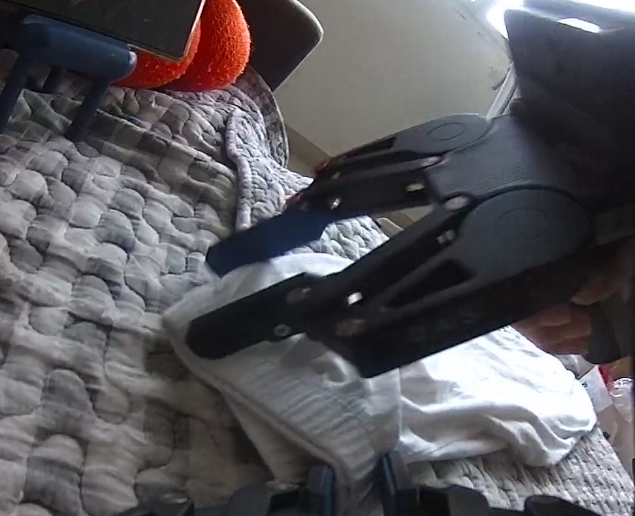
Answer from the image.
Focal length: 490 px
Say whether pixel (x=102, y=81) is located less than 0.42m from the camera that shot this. Yes.
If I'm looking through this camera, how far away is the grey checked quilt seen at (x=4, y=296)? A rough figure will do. About 0.14m.
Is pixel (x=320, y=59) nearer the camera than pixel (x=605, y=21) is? No.
